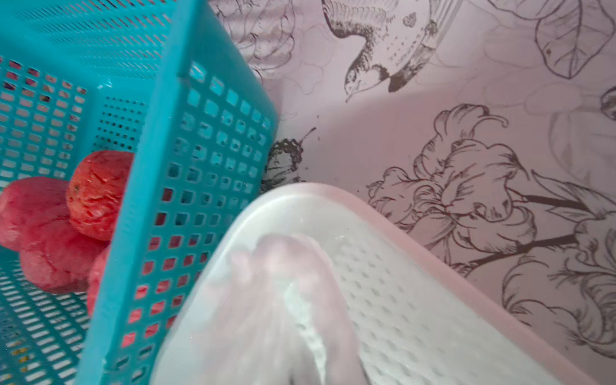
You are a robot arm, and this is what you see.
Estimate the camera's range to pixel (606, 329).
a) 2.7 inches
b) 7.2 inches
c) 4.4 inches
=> c)
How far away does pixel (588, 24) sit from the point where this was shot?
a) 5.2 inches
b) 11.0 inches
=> a)
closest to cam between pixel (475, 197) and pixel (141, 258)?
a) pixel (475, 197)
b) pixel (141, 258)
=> b)
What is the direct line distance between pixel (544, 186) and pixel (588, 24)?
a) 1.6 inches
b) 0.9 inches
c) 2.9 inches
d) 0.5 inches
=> c)
